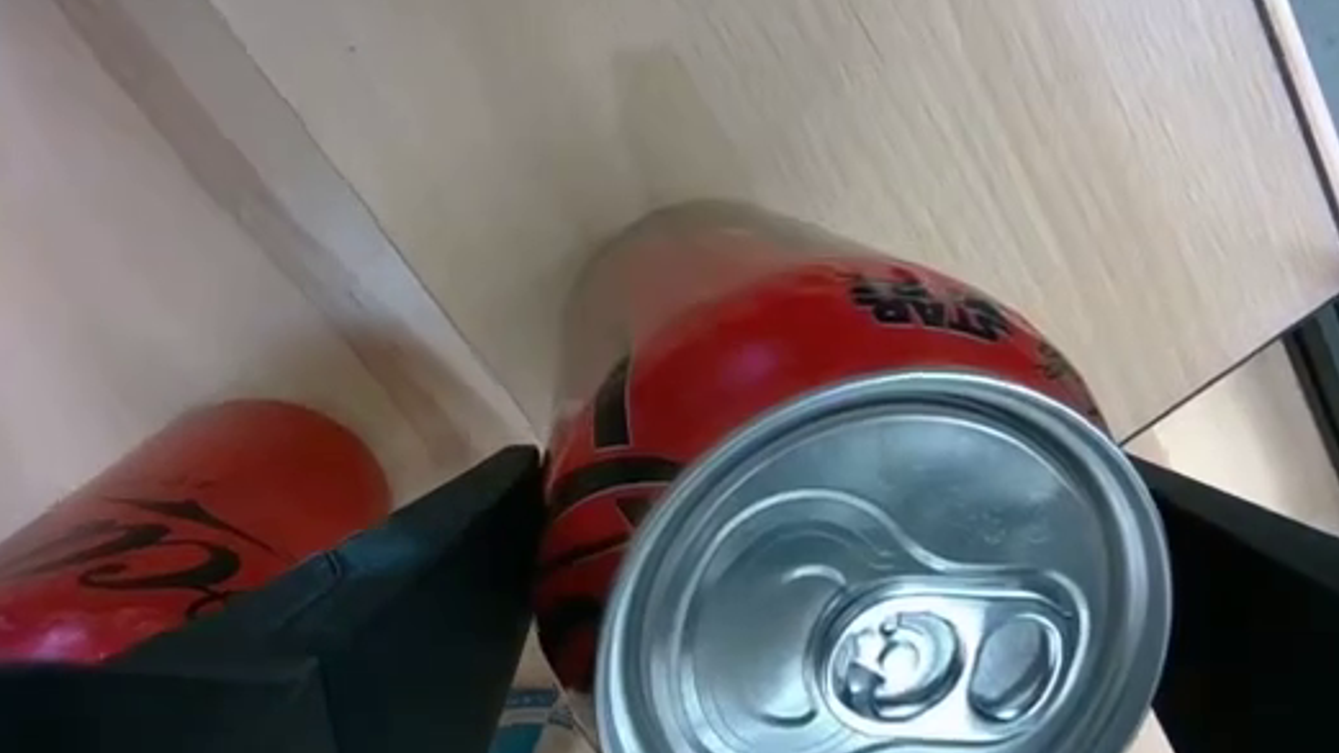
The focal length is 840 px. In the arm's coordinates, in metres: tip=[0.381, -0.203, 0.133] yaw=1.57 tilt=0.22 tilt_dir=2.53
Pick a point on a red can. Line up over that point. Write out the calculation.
Red can: at (836, 535)
Spot straight below the gripper: (833, 490)
Gap right in the image: about -0.007 m
Gap up in the image: about 0.007 m, ignoring height (the point only appears below the landing spot because of the viewpoint)
Image right, in the arm's axes = (cos(yaw), sin(yaw)) = (cos(1.57), sin(1.57)) = (0.001, 1.000)
Image up, in the arm's axes = (-sin(yaw), cos(yaw)) = (-1.000, 0.001)
Move = gap right * image right + gap up * image up = -0.007 * (0.001, 1.000) + 0.007 * (-1.000, 0.001) = (-0.007, -0.007) m
Goal = tip + move = (0.381, -0.203) + (-0.007, -0.007) = (0.374, -0.210) m
Length of the move = sqrt((-0.007)^2 + (-0.007)^2) = 0.010 m
Lined up already (within 0.02 m)? 0.010 < 0.02, so yes
